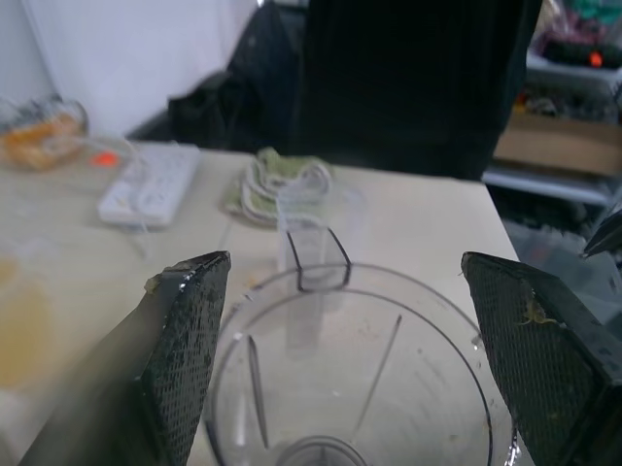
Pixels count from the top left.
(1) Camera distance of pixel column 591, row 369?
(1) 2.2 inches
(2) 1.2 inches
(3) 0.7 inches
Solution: 1
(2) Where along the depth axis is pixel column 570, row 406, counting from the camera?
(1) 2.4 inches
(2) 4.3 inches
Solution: 1
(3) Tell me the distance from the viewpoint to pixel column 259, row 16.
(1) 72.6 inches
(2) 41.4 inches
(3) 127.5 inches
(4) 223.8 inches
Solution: 2
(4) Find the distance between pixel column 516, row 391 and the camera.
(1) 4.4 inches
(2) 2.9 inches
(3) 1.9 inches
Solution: 2
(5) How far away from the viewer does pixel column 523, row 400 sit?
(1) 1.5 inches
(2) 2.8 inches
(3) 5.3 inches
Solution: 2
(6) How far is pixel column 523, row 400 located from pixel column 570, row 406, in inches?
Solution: 0.5 inches
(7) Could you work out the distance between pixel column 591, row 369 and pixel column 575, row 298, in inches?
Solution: 0.7 inches
